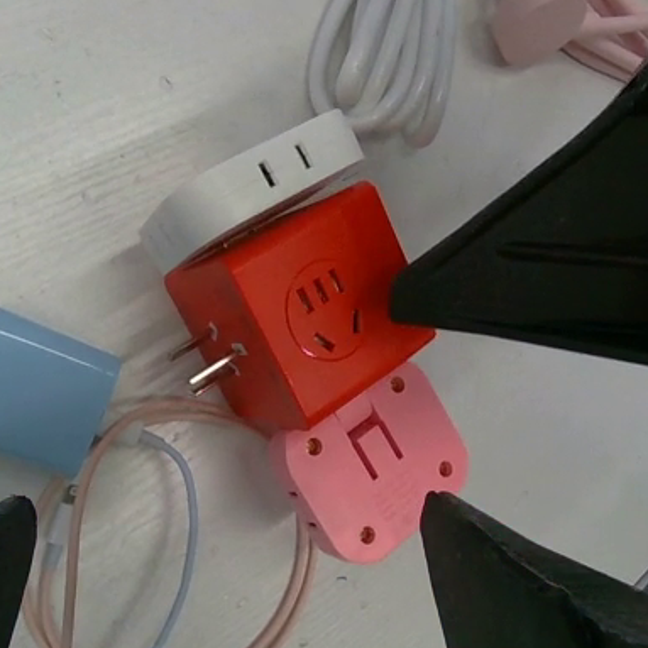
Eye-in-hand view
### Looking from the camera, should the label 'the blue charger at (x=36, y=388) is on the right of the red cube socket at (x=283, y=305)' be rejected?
yes

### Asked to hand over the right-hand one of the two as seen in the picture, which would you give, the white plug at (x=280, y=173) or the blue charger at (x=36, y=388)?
the white plug

